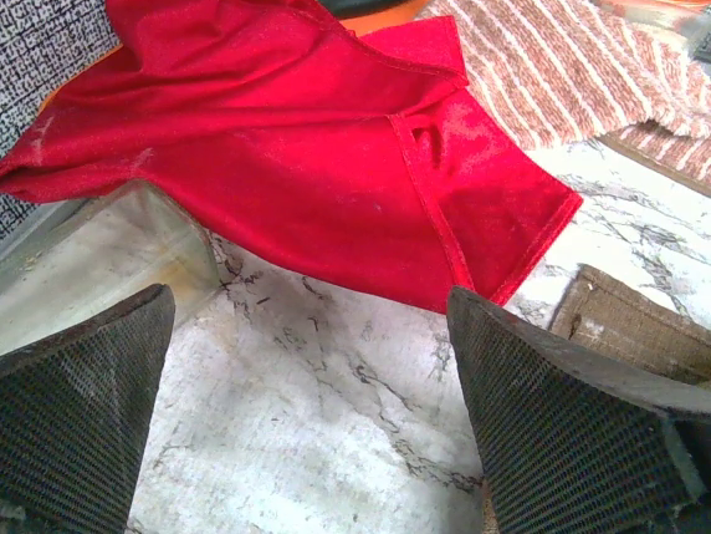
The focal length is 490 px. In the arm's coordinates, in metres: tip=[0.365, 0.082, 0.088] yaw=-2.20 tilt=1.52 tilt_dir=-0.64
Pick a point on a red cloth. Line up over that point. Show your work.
Red cloth: at (342, 154)
Spot straight below the gripper: (289, 390)
Offset right in the image ≈ 0.023 m
Offset up in the image ≈ 0.096 m
Image right, in the arm's axes = (cos(yaw), sin(yaw)) = (cos(-2.20), sin(-2.20)) = (-0.589, -0.808)
Image up, in the arm's axes = (-sin(yaw), cos(yaw)) = (0.808, -0.589)
Move = offset right × image right + offset up × image up = 0.023 × (-0.589, -0.808) + 0.096 × (0.808, -0.589) = (0.064, -0.075) m
Goal = tip + move = (0.365, 0.082) + (0.064, -0.075) = (0.429, 0.007) m
Length of the move = √(0.064² + (-0.075)²) = 0.099 m
Lined up before the move (within 0.02 m)? 0.099 ≥ 0.02, so no
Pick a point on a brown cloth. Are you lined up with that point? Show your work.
Brown cloth: at (563, 72)
Spot straight below the gripper: (289, 390)
Offset right in the image ≈ 0.169 m
Offset up in the image ≈ 0.190 m
Image right, in the arm's axes = (cos(yaw), sin(yaw)) = (cos(-2.20), sin(-2.20)) = (-0.589, -0.808)
Image up, in the arm's axes = (-sin(yaw), cos(yaw)) = (0.808, -0.589)
Move = offset right × image right + offset up × image up = 0.169 × (-0.589, -0.808) + 0.190 × (0.808, -0.589) = (0.054, -0.248) m
Goal = tip + move = (0.365, 0.082) + (0.054, -0.248) = (0.419, -0.166) m
Length of the move = √(0.054² + (-0.248)²) = 0.254 m
Lined up (within 0.02 m)? 0.254 ≥ 0.02, so no
